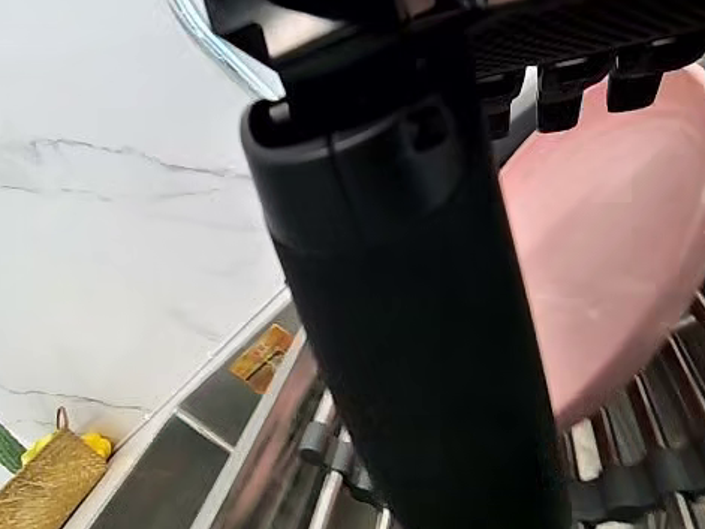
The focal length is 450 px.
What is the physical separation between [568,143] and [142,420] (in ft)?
1.625

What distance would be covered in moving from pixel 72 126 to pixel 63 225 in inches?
4.46

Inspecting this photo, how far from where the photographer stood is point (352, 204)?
4.9 cm

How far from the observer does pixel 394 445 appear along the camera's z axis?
60 millimetres

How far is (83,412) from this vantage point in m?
0.518

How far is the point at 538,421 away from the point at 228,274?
48.4 cm

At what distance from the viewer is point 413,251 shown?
0.169 feet

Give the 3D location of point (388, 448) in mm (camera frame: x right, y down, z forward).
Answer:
(5, 25, 60)

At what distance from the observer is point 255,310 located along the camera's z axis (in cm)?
51.0

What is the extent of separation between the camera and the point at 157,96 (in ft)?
1.456

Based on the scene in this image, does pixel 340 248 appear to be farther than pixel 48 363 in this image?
No

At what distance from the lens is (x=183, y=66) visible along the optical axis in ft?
1.414

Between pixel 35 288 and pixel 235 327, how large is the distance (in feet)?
0.812

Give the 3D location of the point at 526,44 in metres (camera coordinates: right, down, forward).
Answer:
(0.024, -0.030, 0.064)

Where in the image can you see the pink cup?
(629, 230)

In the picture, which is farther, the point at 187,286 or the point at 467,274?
the point at 187,286

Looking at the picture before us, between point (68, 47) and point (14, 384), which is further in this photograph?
point (14, 384)

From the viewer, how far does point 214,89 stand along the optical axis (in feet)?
1.432
